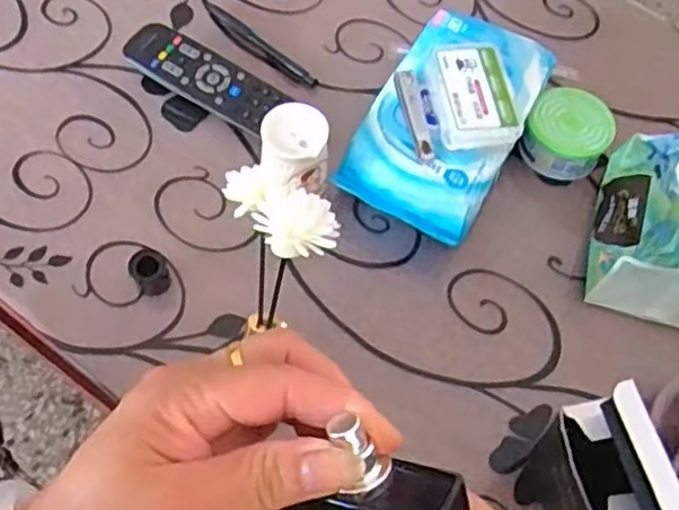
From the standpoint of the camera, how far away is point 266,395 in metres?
0.236

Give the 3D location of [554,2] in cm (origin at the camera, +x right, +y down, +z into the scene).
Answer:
(20.3, -23.8, 67.1)

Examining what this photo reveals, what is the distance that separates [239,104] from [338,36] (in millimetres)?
130

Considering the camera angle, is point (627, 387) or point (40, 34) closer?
point (627, 387)

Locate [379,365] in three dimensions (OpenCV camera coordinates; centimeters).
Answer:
(2.8, 7.6, 48.9)

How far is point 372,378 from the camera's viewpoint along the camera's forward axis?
484 mm

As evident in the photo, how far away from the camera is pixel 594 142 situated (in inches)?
21.38

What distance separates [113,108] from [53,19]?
12.3 cm

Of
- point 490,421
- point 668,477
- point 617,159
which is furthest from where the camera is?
point 617,159

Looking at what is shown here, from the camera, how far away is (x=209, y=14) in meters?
0.640

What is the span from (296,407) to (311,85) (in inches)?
16.21

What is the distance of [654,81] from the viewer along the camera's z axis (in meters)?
0.629

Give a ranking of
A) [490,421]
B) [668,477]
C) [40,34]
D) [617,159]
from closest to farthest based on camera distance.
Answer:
[668,477]
[490,421]
[617,159]
[40,34]

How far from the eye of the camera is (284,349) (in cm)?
25.6

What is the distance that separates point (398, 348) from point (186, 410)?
11.12 inches

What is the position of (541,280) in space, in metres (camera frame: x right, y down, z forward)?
(0.150, 0.019, 0.526)

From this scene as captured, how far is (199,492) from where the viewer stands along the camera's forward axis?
220 millimetres

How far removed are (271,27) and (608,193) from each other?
0.325 m

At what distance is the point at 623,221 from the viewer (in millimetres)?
514

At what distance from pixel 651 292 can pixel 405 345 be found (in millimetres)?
174

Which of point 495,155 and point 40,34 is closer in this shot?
point 495,155

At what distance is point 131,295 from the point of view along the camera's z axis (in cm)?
51.0
